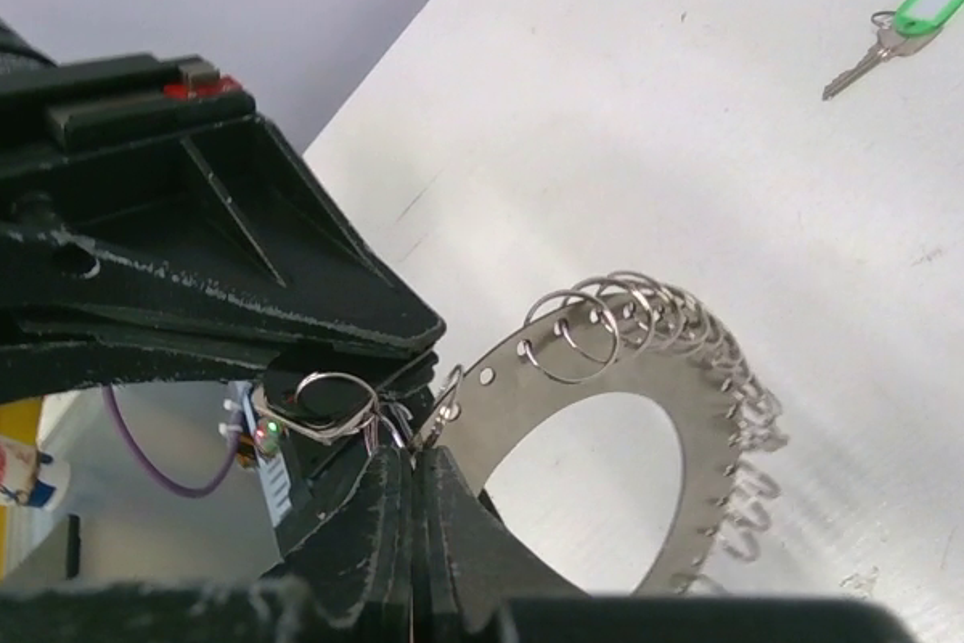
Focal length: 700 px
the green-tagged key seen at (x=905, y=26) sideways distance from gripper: right: 23.5 cm
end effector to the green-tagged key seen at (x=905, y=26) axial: 26.0 cm
